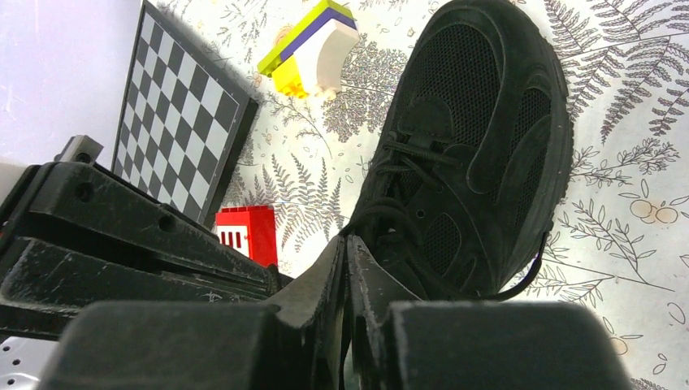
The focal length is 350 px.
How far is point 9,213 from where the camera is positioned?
12.9 centimetres

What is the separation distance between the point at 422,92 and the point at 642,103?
0.378ft

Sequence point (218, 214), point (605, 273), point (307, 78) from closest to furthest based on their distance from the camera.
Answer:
1. point (605, 273)
2. point (307, 78)
3. point (218, 214)

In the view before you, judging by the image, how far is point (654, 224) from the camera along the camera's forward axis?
18.0 cm

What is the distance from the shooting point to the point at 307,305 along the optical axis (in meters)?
0.076

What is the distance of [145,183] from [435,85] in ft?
1.655

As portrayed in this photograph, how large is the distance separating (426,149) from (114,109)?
0.686 m

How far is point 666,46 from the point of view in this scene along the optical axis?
0.175m

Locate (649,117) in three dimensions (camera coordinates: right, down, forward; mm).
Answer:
(156, -42, 180)

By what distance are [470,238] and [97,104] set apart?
28.07 inches

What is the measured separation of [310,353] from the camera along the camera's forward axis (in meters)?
0.058

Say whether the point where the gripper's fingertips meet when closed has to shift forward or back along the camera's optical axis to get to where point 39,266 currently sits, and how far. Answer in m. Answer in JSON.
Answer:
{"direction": "back", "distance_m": 0.032}

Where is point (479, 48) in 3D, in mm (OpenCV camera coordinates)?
(65, -75, 173)

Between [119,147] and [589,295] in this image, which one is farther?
[119,147]

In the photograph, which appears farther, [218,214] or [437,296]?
[218,214]

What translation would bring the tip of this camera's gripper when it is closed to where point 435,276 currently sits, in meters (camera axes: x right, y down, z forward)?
(0.044, 0.020, 0.025)

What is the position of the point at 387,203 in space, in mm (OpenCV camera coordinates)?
(21, 2, 184)

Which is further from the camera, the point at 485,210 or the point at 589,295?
the point at 589,295

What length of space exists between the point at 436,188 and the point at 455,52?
7.0cm

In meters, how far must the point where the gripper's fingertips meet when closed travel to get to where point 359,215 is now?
0.039

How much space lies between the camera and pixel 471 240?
17.6cm

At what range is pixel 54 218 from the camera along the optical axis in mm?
126

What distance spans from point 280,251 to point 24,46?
554 mm

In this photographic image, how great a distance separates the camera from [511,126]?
0.563ft

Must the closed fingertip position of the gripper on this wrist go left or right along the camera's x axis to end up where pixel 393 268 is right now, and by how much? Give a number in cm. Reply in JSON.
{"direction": "right", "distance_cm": 2.3}

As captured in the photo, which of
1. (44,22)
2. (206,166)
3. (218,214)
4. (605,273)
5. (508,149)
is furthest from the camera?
(44,22)

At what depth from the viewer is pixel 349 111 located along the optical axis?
304 mm
